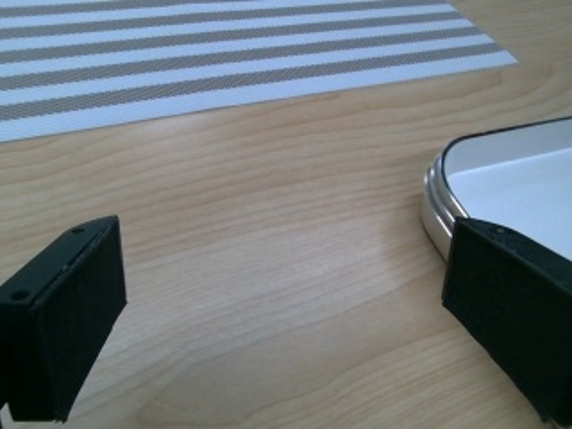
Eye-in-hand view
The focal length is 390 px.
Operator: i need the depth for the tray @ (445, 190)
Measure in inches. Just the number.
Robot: 6.6
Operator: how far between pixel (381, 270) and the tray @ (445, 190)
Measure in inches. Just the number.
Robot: 1.7
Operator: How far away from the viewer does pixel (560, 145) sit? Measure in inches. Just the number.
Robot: 8.8
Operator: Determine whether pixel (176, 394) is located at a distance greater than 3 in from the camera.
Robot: Yes
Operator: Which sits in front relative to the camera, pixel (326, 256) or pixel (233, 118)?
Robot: pixel (326, 256)
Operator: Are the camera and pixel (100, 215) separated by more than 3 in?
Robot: Yes
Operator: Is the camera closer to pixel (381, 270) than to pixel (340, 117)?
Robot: Yes
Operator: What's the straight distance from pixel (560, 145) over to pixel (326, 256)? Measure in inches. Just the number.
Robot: 6.0
